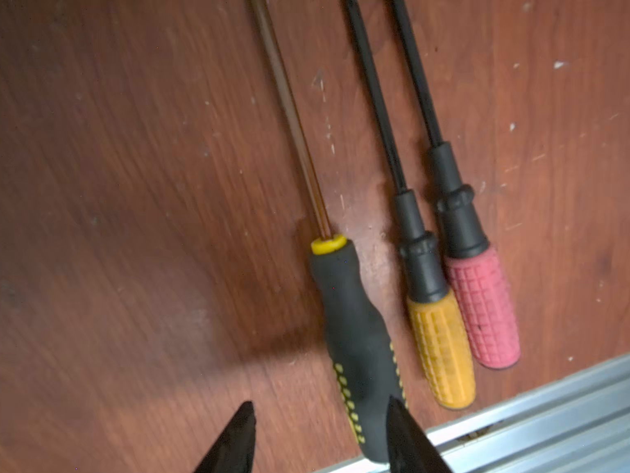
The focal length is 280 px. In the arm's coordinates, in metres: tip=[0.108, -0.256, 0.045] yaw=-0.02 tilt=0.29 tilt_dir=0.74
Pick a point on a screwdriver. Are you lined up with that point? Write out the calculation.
Screwdriver: pixel (434, 313)
Where the gripper would land: (309, 345)
Gap right in the image ≈ 0.049 m
Gap up in the image ≈ 0.020 m
Image right, in the arm's axes = (cos(yaw), sin(yaw)) = (cos(-0.02), sin(-0.02)) = (1.000, -0.020)
Image up, in the arm's axes = (-sin(yaw), cos(yaw)) = (0.020, 1.000)
Move = gap right · image right + gap up · image up = 0.049 · (1.000, -0.020) + 0.020 · (0.020, 1.000) = (0.049, 0.019) m
New position = tip + move = (0.108, -0.256) + (0.049, 0.019) = (0.157, -0.237) m
Distance to move = √(0.049² + 0.019²) = 0.053 m
Lined up (within 0.02 m)? 0.053 ≥ 0.02, so no
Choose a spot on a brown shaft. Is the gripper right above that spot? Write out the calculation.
Brown shaft: pixel (309, 181)
Where the gripper would land: (309, 345)
Gap right in the image ≈ 0.000 m
Gap up in the image ≈ 0.070 m
Image right, in the arm's axes = (cos(yaw), sin(yaw)) = (cos(-0.02), sin(-0.02)) = (1.000, -0.020)
Image up, in the arm's axes = (-sin(yaw), cos(yaw)) = (0.020, 1.000)
Move = gap right · image right + gap up · image up = 0.000 · (1.000, -0.020) + 0.070 · (0.020, 1.000) = (0.001, 0.070) m
New position = tip + move = (0.108, -0.256) + (0.001, 0.070) = (0.109, -0.186) m
Distance to move = √(0.001² + 0.070²) = 0.070 m
Lined up (within 0.02 m)? 0.070 ≥ 0.02, so no
